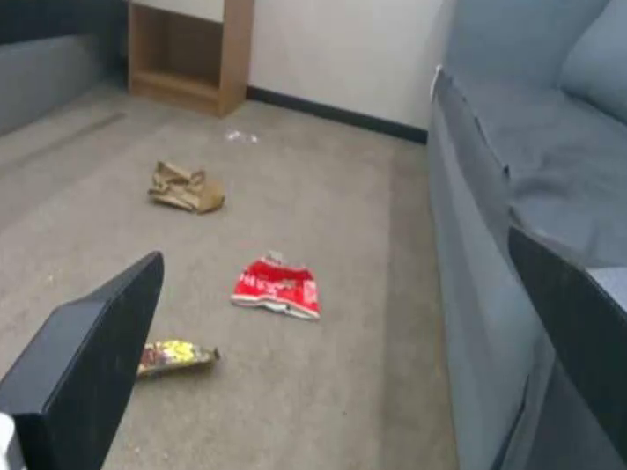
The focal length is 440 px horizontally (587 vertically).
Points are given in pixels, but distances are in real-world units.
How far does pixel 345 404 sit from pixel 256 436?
0.488 ft

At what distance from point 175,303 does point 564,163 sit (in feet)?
2.191

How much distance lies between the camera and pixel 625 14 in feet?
3.964

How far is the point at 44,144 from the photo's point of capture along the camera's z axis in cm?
120.6

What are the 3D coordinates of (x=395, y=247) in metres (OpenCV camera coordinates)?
(0.208, 0.023, 1.111)

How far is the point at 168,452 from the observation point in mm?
563

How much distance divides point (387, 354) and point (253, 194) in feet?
1.843

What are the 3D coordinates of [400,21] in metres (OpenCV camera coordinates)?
(0.355, -0.658, 1.753)

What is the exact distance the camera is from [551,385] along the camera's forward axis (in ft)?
1.250

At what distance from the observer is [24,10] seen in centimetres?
122.5

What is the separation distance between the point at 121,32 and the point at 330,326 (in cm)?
160.6

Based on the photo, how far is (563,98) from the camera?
125.3 centimetres

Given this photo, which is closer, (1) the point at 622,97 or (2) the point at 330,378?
(2) the point at 330,378

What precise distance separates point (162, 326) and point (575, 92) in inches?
52.01

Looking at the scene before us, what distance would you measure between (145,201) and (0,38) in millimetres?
580

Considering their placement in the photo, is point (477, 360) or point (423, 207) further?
point (423, 207)

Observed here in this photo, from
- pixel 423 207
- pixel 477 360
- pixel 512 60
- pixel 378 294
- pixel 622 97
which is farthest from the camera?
pixel 512 60

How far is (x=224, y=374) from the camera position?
68.1cm

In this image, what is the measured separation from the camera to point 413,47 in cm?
177.4

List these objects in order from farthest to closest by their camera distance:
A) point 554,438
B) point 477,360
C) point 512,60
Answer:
point 512,60 → point 477,360 → point 554,438

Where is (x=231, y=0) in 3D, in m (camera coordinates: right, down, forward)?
(-0.307, -0.657, 1.576)

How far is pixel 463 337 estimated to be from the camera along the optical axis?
62.2cm

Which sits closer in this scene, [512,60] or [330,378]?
[330,378]
